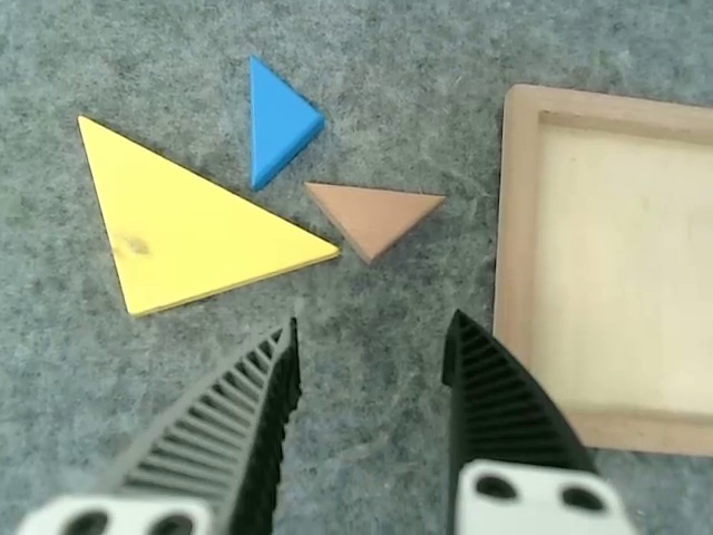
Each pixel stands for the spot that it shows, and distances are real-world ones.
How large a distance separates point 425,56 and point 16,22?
0.137 m

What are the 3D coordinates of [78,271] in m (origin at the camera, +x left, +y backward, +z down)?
(0.086, -0.156, 0.000)

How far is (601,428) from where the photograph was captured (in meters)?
0.154

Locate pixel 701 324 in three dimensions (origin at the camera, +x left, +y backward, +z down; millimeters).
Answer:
(-110, -160, 17)

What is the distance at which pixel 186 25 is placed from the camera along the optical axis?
0.168 m

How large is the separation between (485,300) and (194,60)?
12.3cm

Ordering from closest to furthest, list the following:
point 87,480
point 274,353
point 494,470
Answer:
point 494,470 < point 274,353 < point 87,480

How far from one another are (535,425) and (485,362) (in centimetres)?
2.2

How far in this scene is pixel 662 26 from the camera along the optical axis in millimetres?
173

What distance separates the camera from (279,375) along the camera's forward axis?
4.20 inches

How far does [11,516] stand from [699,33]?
0.270 metres

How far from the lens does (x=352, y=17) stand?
0.560 feet

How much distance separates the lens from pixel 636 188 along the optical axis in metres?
0.165

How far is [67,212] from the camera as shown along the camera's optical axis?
15.8cm

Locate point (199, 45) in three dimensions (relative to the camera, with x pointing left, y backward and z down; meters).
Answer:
(0.052, -0.167, -0.075)

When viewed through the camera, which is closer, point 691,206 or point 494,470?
point 494,470

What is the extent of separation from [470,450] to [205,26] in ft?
0.510

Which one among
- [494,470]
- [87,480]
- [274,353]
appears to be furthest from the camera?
[87,480]

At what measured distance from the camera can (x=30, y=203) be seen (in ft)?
0.520

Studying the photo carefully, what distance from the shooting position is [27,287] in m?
0.155

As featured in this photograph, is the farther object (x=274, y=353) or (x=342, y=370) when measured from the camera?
(x=342, y=370)

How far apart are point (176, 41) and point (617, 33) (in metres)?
0.149
